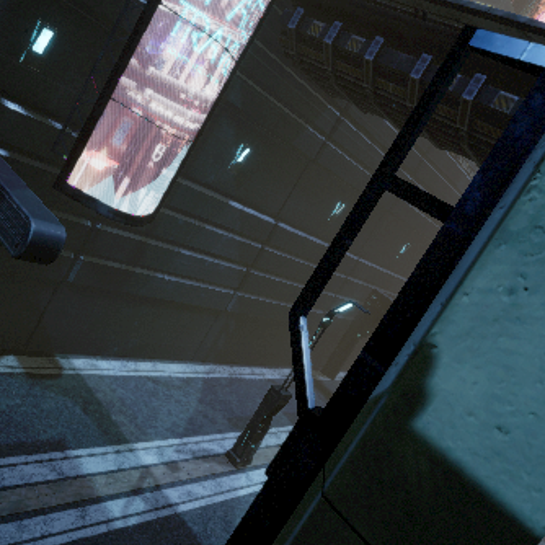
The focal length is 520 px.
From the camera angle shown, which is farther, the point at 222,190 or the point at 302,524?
the point at 222,190

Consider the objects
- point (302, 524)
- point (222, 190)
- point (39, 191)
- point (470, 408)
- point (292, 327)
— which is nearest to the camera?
point (470, 408)

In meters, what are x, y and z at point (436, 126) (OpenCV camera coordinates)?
(3.63, -3.19, 11.17)

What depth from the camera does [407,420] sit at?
213 cm

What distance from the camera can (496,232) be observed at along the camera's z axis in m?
2.06

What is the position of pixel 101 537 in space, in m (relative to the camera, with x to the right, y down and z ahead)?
(-3.16, 5.03, 10.20)

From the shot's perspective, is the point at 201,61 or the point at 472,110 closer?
the point at 472,110

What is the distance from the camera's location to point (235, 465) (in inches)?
565

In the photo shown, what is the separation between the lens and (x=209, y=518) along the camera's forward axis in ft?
39.8

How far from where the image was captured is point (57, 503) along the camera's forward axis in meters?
10.4

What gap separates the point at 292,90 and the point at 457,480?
14.5 meters

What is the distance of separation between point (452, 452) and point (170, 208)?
13.6 meters

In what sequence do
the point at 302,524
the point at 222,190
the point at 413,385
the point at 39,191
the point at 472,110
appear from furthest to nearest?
the point at 222,190 > the point at 39,191 > the point at 472,110 > the point at 302,524 > the point at 413,385

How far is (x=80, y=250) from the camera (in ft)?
45.5

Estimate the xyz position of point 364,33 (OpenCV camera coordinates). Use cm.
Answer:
(221, -559, 1213)

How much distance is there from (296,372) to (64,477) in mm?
10021

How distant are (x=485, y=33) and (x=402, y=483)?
2227 mm

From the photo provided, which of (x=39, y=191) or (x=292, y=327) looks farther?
(x=39, y=191)

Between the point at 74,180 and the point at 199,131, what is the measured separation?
319 cm

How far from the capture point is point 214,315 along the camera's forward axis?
18.6 metres

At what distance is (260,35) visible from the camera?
44.6 ft

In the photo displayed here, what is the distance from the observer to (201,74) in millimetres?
13094

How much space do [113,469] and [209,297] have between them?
671 cm
